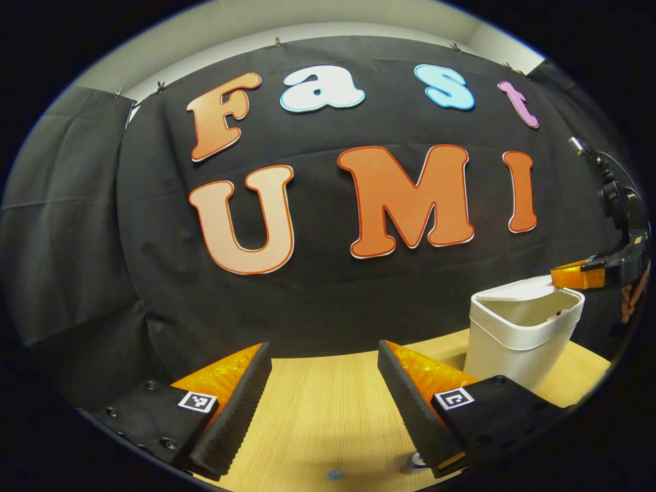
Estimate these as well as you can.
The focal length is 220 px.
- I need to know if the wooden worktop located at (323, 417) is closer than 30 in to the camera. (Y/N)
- Y
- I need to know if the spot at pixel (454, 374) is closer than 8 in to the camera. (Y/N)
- Y
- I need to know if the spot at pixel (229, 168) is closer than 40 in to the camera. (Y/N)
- Y
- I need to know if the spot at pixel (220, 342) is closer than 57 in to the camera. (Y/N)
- Y
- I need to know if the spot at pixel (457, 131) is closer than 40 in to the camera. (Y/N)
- Y
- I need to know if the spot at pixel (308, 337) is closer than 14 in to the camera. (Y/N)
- N
